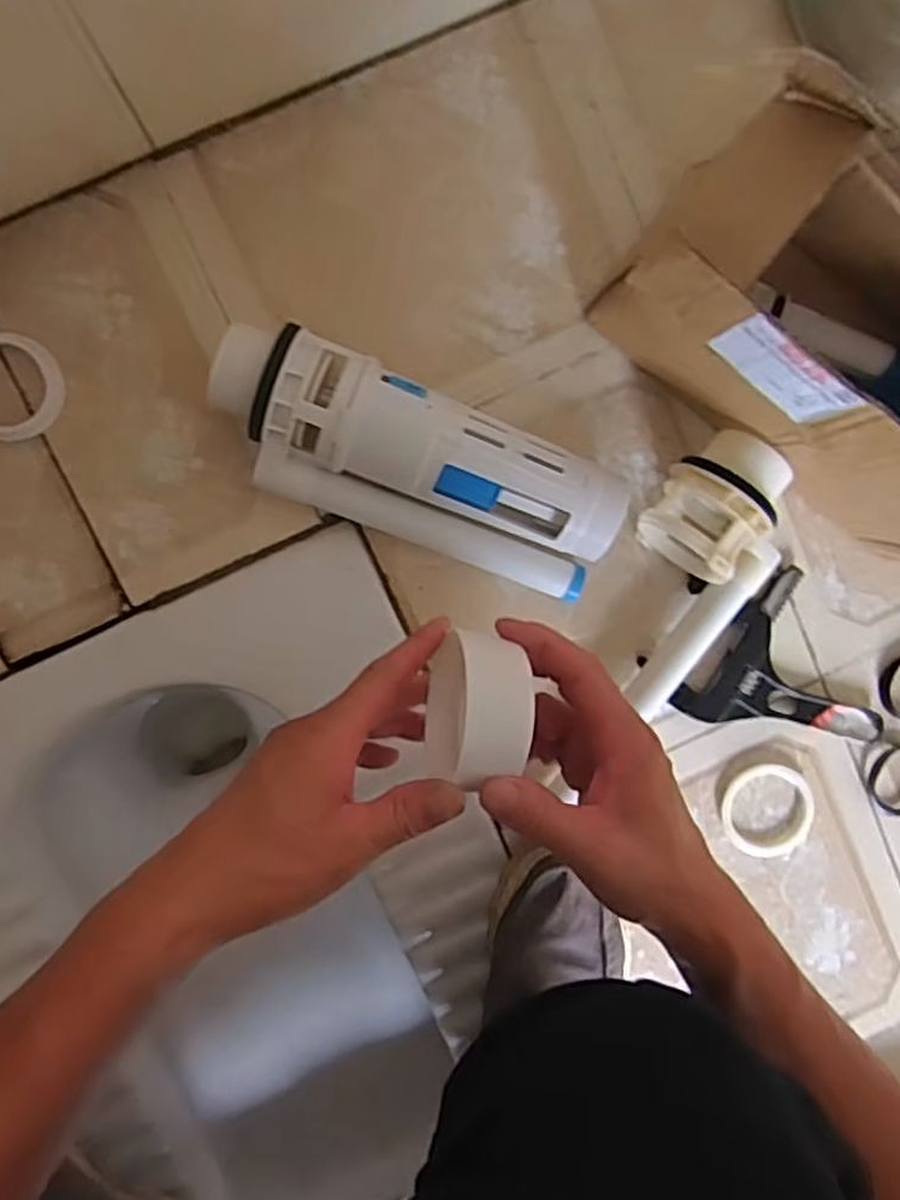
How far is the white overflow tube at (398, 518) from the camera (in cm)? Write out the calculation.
Edges: (256, 459), (580, 593)
Actual size ≈ 25.0 cm
Size in pixels = sqrt((580 - 256)^2 + (593 - 459)^2) = 351 px
Focal length ≈ 780 px
Distance from the camera = focal length * actual size / size in pixels = 780 * 25.0 / 351 = 55.6 cm
